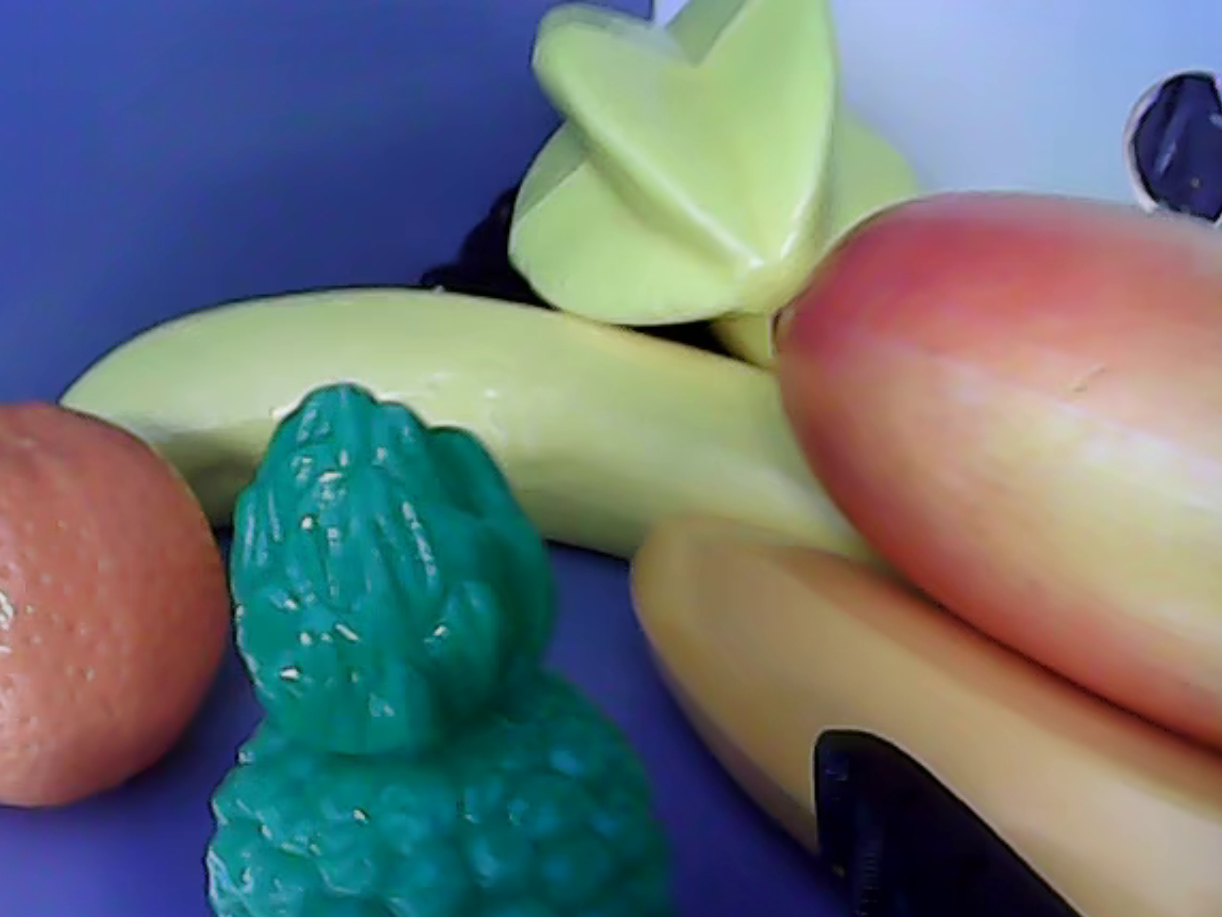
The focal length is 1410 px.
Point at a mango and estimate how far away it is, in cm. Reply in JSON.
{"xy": [1071, 451], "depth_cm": 13.5}
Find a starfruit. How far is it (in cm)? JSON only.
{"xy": [687, 158], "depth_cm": 21.5}
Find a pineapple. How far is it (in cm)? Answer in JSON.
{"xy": [421, 747], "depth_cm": 10.7}
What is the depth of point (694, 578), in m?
0.182
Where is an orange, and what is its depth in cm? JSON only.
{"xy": [69, 606], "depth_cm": 15.5}
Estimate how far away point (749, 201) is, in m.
0.212
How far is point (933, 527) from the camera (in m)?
0.149
